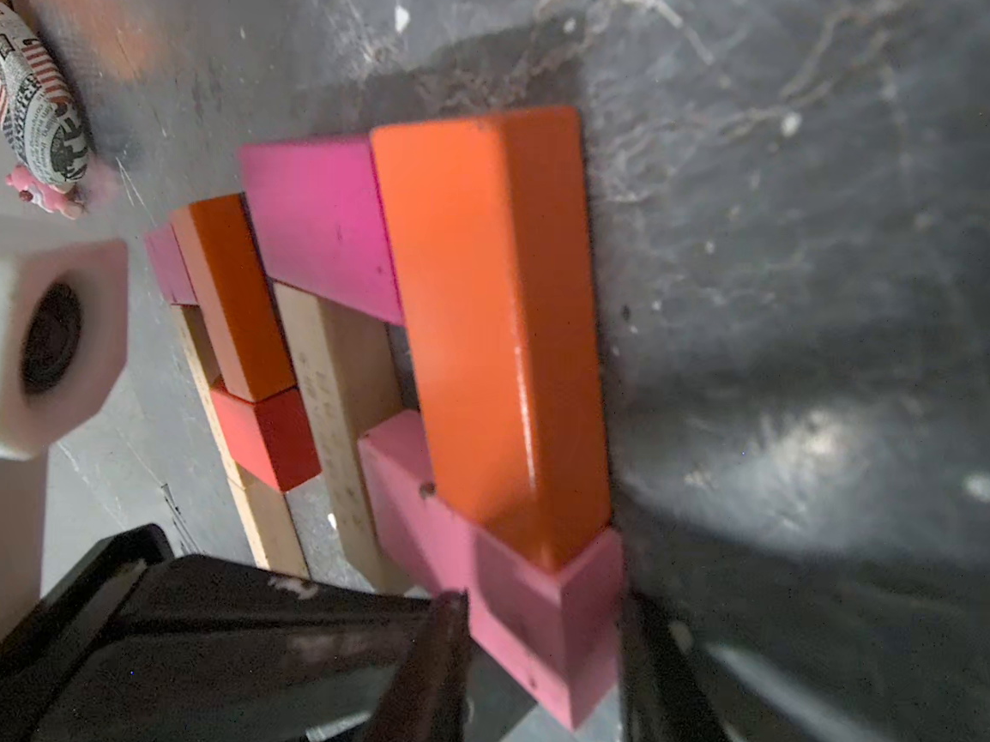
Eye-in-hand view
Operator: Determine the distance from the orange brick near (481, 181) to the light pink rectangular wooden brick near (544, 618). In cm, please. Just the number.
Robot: 6.3
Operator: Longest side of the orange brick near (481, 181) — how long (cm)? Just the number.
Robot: 6.1
